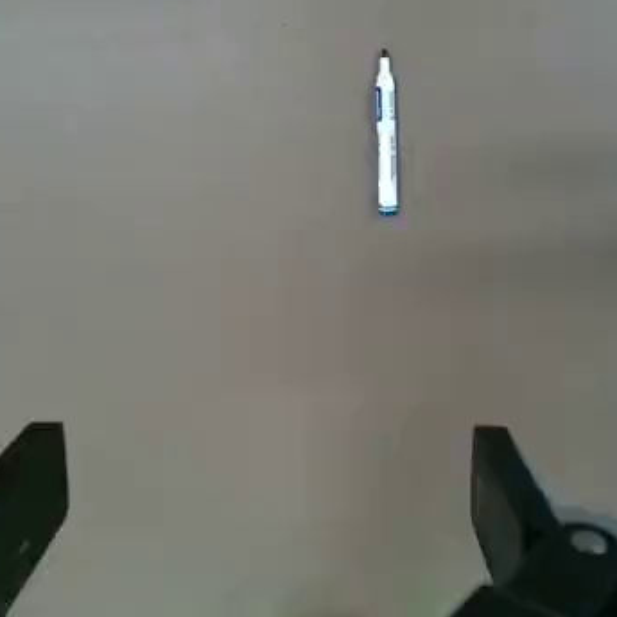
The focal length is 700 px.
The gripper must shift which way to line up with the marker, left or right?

Right

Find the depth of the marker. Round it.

~57 centimetres

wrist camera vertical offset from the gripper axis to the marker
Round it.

Up by 10 centimetres

